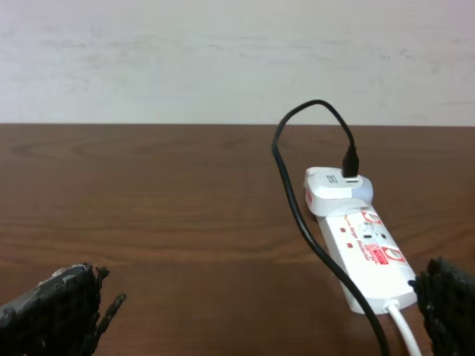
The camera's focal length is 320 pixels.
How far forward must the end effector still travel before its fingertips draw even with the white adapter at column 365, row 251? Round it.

17cm ahead.

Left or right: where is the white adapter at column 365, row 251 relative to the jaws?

For the white adapter at column 365, row 251, it's right.

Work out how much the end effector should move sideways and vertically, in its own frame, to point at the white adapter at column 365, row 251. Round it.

It's 10cm to the right and 12cm down.

